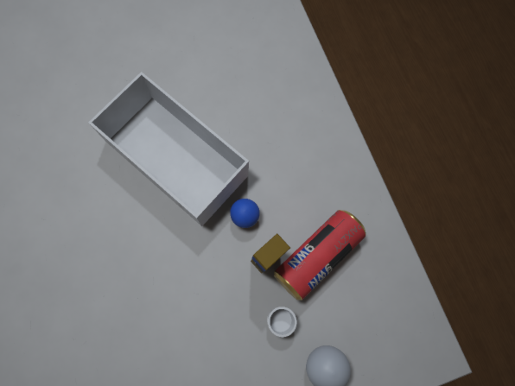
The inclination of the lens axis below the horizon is 75 deg.
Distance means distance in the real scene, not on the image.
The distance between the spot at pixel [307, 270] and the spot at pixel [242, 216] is 114 mm.
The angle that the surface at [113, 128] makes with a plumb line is 1 deg.
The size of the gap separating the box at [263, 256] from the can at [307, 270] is 9 mm.
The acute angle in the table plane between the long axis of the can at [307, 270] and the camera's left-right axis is 44 deg.
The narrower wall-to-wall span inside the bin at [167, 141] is 98 mm.
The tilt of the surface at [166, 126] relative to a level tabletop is 0 deg.
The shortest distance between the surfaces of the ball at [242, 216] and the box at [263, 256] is 35 mm.
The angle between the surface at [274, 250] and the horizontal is 0 deg.
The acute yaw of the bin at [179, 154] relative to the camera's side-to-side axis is 41 deg.
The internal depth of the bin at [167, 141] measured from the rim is 64 mm.
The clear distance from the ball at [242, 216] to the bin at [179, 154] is 16 mm.
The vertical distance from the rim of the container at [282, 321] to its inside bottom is 25 mm.
